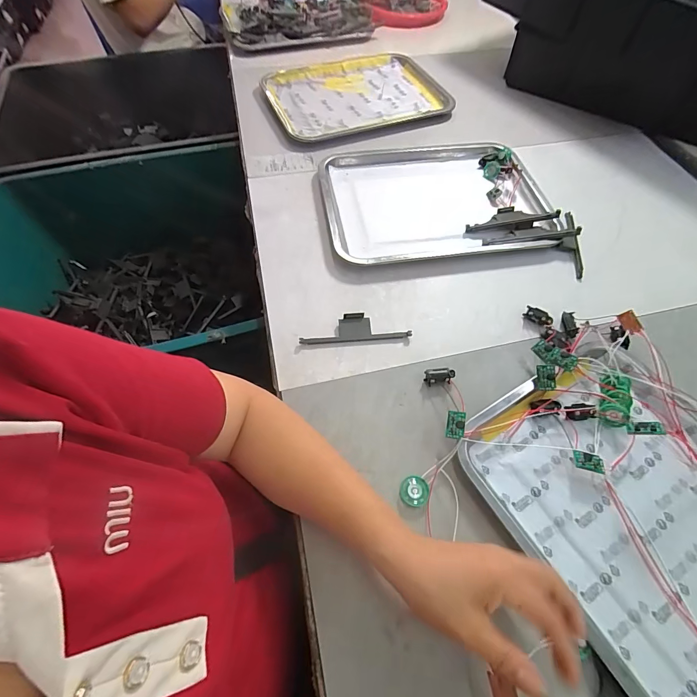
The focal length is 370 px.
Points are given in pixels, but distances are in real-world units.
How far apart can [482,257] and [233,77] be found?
696mm

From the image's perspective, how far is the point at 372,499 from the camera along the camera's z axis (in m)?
0.312

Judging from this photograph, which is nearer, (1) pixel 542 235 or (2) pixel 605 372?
(2) pixel 605 372

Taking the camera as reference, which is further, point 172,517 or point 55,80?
point 55,80

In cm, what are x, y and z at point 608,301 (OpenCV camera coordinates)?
(36.9, -6.7, 50.9)

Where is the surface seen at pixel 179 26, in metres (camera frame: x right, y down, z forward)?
(-0.502, -0.962, 1.070)

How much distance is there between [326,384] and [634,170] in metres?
0.691

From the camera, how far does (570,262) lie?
53.4cm

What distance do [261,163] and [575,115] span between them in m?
0.670

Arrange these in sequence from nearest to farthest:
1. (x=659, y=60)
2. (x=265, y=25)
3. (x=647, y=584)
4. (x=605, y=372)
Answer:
(x=647, y=584), (x=605, y=372), (x=659, y=60), (x=265, y=25)

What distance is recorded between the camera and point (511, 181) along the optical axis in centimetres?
61.9

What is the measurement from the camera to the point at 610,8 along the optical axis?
57.1 centimetres

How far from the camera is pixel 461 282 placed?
0.512m

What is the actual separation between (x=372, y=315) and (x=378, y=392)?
0.107 m

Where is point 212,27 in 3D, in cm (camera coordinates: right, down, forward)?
(-44.5, -105.7, 117.4)

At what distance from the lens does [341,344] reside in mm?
458

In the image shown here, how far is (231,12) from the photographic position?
910 millimetres

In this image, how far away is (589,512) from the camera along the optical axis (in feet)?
1.193

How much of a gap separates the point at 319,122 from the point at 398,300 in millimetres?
431

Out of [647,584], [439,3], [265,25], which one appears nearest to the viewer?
[647,584]

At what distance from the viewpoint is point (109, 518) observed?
8.17 inches

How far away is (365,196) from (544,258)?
0.999 feet
